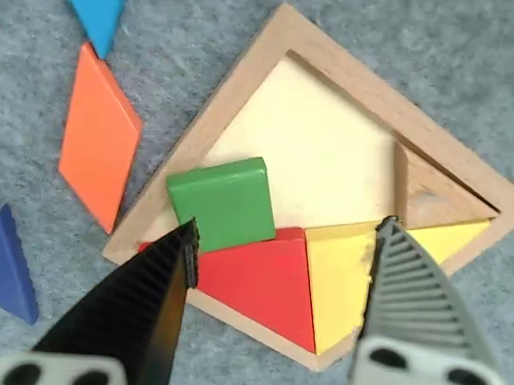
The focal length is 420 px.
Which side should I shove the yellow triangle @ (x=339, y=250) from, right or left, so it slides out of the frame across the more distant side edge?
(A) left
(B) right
(B) right

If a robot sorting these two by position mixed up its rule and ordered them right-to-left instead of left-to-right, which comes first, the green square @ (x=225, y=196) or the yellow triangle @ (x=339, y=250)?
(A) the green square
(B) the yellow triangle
(B) the yellow triangle

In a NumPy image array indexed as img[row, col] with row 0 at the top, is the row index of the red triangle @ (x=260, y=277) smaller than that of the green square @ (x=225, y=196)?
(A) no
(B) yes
(A) no

